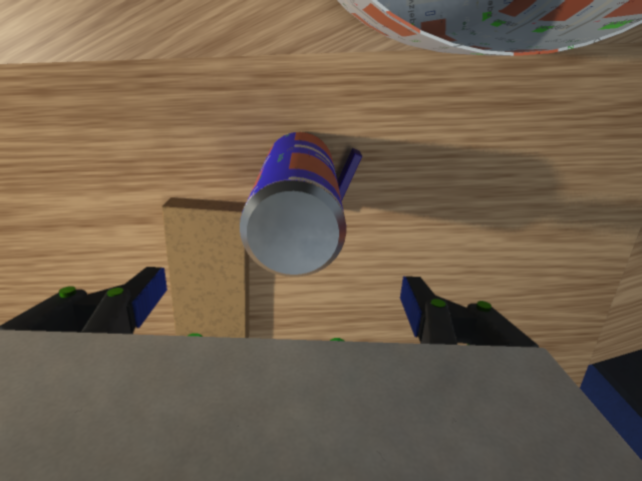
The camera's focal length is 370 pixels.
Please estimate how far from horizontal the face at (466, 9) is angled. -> 0°
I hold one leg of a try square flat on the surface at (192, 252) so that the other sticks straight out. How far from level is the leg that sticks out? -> 90°
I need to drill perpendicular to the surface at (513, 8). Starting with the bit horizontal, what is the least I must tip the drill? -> 12°
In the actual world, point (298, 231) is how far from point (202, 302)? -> 187 mm
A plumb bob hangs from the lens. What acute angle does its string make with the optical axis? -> 26°
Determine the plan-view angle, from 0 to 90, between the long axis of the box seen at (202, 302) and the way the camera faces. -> 8°
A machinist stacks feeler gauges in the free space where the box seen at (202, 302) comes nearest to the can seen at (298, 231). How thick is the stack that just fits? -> 28 mm
